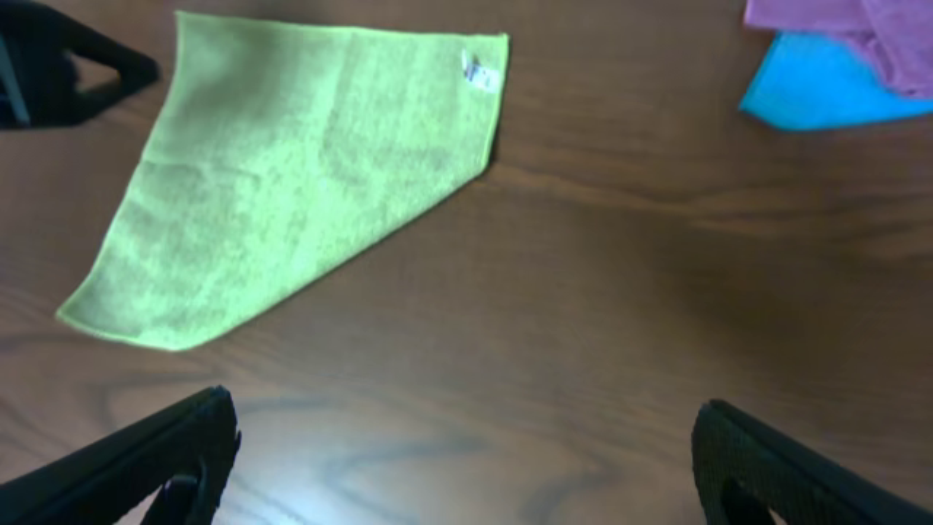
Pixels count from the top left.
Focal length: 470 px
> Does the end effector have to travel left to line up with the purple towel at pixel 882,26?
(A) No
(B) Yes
A
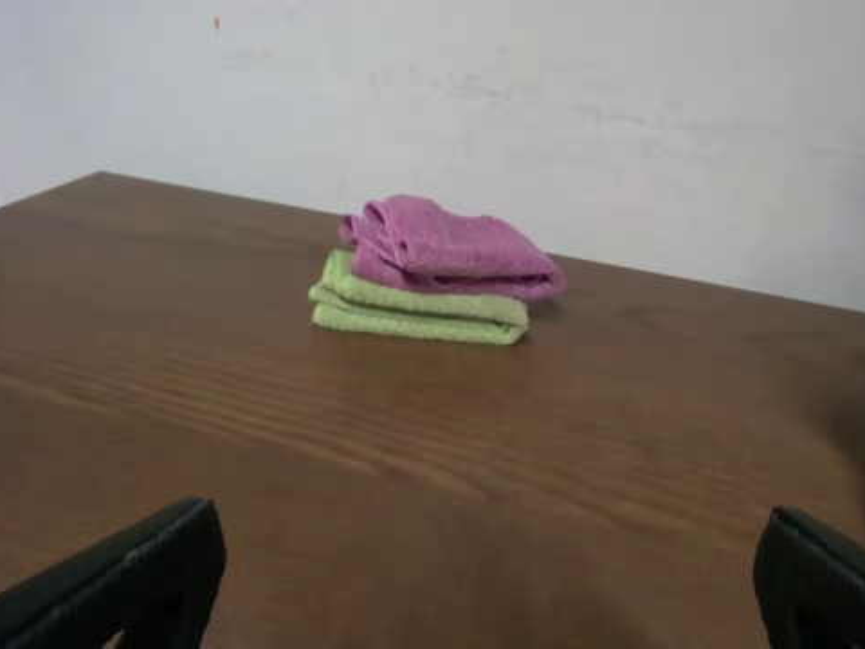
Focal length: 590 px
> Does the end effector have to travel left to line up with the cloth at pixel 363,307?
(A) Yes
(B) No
A
